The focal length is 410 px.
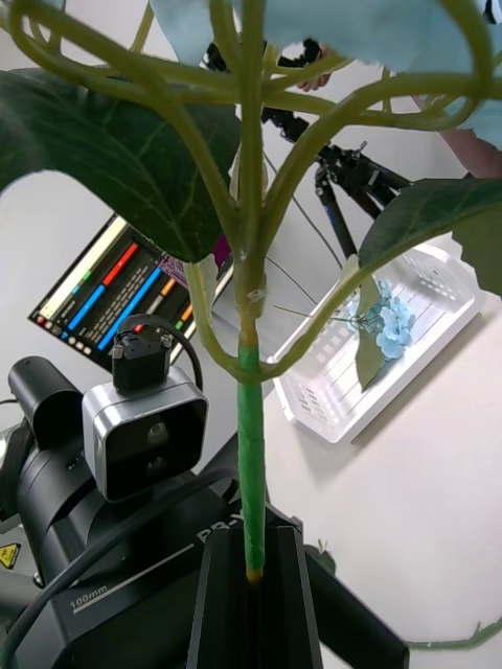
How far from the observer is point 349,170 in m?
1.046

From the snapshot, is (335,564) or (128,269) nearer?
(335,564)

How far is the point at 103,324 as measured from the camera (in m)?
2.072

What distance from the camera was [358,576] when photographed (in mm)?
554

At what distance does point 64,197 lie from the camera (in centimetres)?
215.5

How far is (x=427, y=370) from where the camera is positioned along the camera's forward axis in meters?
0.676

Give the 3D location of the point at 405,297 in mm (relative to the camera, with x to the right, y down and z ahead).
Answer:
(320, -78, 823)

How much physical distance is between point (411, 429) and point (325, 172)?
30.48 inches

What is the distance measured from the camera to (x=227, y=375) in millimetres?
2660

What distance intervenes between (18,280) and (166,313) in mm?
898

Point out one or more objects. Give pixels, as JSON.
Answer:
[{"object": "green stem", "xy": [249, 461]}]

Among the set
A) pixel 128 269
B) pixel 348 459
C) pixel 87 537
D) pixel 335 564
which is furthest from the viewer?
pixel 128 269

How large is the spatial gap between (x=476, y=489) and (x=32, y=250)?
233.6cm

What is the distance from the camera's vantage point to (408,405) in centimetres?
66.4

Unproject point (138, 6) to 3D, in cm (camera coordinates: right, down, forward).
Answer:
(-50.8, -156.1, 192.4)

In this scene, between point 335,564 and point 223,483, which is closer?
point 223,483

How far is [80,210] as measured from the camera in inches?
86.19

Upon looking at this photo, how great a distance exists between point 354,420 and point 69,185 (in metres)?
2.054
